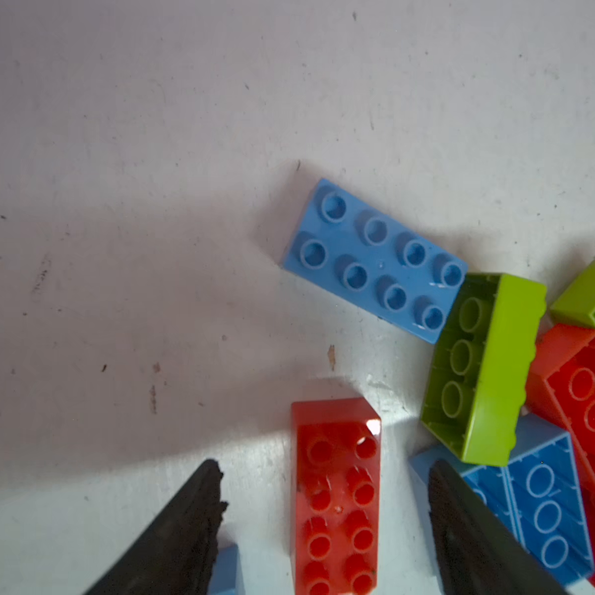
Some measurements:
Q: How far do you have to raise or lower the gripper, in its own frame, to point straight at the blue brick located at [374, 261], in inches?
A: The up/down offset of the blue brick located at [374, 261] from the tool axis, in the gripper's frame, is 1.7 in up.
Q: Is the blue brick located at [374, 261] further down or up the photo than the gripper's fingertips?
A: The blue brick located at [374, 261] is further up in the photo.
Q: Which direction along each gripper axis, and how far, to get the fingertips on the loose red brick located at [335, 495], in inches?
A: Go 0.2 in to the right, 1.0 in down and 0.6 in forward.
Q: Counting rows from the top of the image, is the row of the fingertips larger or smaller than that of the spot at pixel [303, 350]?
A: The row number is larger for the fingertips.
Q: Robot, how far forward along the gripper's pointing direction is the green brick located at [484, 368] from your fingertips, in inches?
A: About 1.2 in.
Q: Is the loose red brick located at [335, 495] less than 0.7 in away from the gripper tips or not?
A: no
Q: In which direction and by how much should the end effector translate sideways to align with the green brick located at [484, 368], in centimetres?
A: I'd say 5.7 cm to the right.
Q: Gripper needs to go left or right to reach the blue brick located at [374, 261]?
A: Looks like right.
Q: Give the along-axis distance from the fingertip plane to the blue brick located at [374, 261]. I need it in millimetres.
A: 50 mm more.
